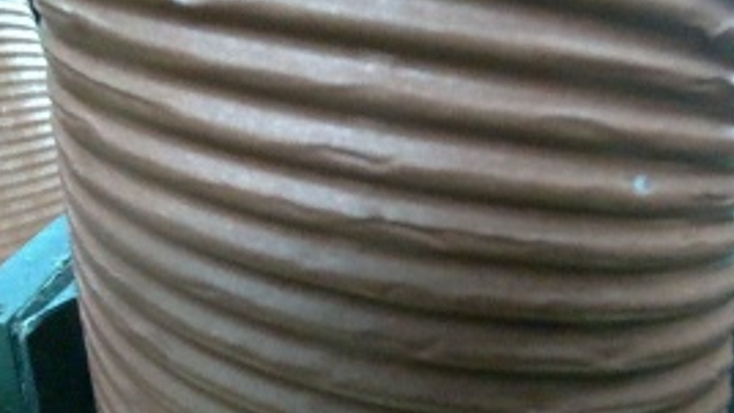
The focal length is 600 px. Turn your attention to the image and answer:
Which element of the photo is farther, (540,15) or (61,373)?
(61,373)

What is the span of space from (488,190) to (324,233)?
0.01m

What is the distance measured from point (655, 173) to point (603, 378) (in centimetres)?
1.8

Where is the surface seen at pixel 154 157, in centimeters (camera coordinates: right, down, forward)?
(-1.7, -0.4, 4.6)

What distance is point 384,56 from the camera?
0.136 ft

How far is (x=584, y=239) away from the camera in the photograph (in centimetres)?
4.6

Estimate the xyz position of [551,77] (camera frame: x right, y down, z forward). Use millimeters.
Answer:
(13, -9, 43)

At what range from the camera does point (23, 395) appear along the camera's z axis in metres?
0.07

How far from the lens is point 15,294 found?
68mm

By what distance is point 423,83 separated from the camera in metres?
0.04

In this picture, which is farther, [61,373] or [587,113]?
[61,373]

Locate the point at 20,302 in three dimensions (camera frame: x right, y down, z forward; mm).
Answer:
(-40, 11, 67)

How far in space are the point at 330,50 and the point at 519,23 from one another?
0.01 m

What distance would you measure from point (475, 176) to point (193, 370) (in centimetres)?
2.9

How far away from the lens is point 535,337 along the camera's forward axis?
1.87 inches

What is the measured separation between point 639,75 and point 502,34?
12 millimetres

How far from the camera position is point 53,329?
6.8 centimetres

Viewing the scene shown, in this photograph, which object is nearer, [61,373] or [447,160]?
[447,160]

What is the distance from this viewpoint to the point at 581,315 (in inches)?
1.88

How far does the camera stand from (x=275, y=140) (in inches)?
1.68
